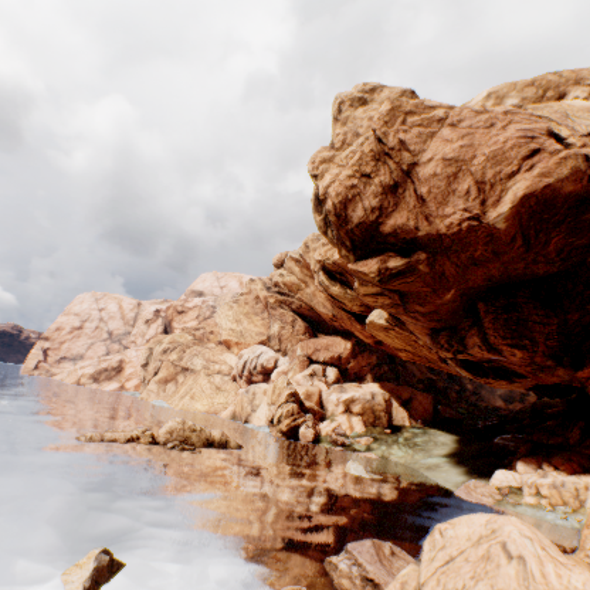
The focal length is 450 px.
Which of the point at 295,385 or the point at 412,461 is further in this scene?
the point at 295,385

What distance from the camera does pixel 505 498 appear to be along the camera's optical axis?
1617 inches

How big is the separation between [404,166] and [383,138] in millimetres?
3173

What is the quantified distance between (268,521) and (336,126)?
41.9 meters

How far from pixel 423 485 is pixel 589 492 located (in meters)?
12.5

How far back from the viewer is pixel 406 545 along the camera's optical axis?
25311 mm

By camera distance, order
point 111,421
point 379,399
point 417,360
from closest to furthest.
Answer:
point 111,421
point 417,360
point 379,399

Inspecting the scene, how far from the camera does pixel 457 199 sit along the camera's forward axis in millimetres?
35981

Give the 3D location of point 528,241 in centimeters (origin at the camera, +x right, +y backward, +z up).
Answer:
(1663, -3604, 371)

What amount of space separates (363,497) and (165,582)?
72.4 ft

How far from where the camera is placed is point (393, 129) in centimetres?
3908

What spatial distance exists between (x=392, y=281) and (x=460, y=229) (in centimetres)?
703

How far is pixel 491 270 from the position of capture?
39.1 metres

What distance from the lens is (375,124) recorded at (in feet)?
130

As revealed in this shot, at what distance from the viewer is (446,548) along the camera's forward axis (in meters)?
9.41

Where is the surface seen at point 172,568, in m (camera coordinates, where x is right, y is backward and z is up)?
(-4.97, -17.24, -11.06)

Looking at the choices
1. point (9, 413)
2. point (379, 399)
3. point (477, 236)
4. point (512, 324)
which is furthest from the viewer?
point (379, 399)

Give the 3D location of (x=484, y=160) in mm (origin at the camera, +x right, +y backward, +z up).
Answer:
(13319, -35605, 9519)

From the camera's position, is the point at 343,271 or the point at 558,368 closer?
the point at 558,368

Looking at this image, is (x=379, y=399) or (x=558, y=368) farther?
(x=379, y=399)

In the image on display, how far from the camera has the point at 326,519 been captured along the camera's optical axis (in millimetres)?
27503

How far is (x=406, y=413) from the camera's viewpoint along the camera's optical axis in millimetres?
70111

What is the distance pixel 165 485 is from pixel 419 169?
30255 millimetres
